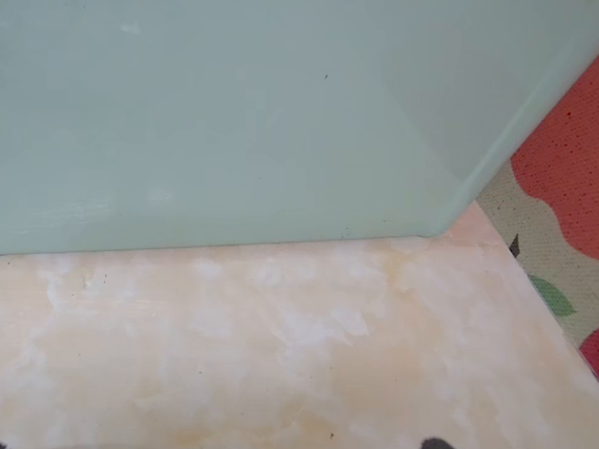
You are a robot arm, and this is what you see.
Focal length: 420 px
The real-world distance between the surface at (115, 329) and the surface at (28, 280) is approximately fifty-three millimetres.
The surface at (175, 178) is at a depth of one hundred eighty-seven millimetres.
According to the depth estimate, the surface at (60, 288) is one hundred ninety millimetres from the camera.
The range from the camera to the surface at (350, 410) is one hundred ninety-eight millimetres.
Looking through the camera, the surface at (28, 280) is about one hundred eighty-seven millimetres away.
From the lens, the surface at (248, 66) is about one hundred fifty-six millimetres away.
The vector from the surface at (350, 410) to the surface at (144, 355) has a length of ninety-seven millimetres.
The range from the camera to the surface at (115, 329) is one hundred eighty-six millimetres.
